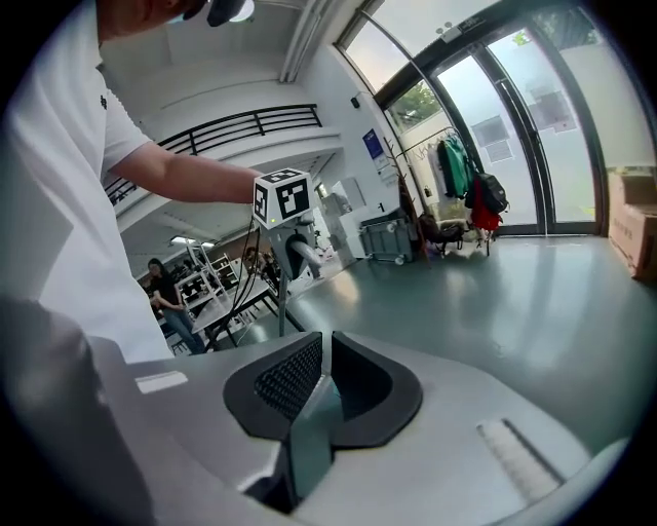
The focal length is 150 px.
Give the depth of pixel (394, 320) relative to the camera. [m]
Approx. 1.212 m.
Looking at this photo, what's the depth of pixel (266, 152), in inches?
Approx. 85.3 in.
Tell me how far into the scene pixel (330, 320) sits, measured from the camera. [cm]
Approx. 161.3 cm.
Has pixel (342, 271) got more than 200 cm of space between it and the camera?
Yes.
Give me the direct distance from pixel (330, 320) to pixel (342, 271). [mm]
Approx. 1486 mm.
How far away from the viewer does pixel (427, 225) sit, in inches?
Approx. 75.1 in.
